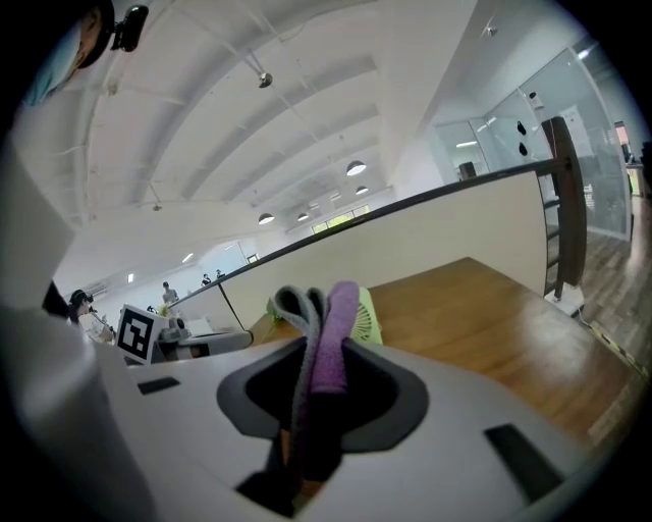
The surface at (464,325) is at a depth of 24 centimetres.
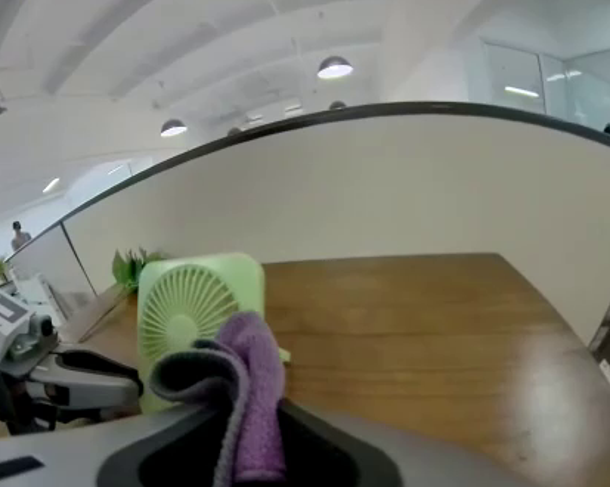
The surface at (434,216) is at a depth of 40 centimetres.
